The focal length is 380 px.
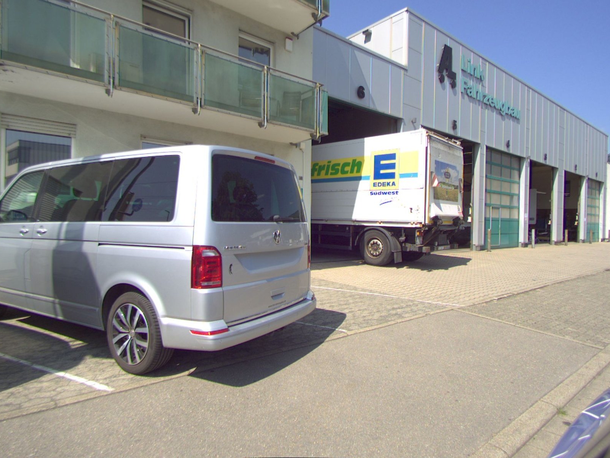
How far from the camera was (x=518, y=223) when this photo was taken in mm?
20834

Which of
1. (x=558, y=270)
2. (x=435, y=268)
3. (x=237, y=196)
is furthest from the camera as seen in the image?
(x=558, y=270)

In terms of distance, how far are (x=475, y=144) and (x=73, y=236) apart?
695 inches

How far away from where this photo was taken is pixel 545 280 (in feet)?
31.0

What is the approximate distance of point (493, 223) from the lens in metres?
18.8

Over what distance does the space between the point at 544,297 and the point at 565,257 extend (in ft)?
32.0

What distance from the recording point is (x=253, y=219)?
3.21 metres

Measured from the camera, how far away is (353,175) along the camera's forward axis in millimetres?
11336

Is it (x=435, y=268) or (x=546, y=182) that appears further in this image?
(x=546, y=182)

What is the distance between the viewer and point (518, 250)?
58.4 feet

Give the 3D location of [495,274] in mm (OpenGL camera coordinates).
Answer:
(4936, -1135, -10074)

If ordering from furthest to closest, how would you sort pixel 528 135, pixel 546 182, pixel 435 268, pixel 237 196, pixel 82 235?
pixel 546 182 → pixel 528 135 → pixel 435 268 → pixel 82 235 → pixel 237 196

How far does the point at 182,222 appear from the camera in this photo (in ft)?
9.70

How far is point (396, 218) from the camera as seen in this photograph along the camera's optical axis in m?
10.4

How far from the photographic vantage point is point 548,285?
894 cm

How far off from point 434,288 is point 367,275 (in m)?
1.74

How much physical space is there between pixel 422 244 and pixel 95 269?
8.50 metres

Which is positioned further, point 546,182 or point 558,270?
point 546,182

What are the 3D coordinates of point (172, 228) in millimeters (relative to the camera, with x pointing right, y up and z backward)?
(-1040, 8, -2925)

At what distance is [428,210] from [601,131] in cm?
2913

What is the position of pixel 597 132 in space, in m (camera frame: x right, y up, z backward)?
(22.20, 7.04, -29.61)

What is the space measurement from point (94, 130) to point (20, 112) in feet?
3.66

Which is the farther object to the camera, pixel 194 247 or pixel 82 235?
pixel 82 235
